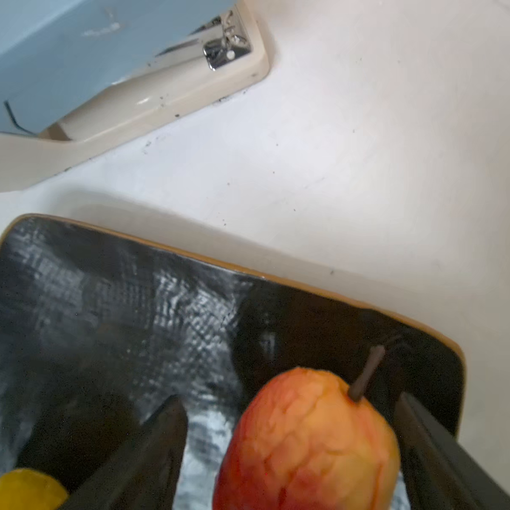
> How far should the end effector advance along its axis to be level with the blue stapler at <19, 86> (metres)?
0.053 m along the approach axis.
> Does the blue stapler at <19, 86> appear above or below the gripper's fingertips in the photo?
The blue stapler at <19, 86> appears above the gripper's fingertips in the photo.
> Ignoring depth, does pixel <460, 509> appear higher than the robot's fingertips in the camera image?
No.
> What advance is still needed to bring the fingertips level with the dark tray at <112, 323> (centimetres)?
Approx. 3.4 cm.
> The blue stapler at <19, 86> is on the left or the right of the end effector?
That's left.
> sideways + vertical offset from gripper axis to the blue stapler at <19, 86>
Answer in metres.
It's 0.093 m left and 0.090 m up.
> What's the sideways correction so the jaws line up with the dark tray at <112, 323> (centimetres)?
7.4 cm left, more or less.
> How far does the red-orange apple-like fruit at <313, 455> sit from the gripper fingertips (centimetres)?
About 2.0 cm.
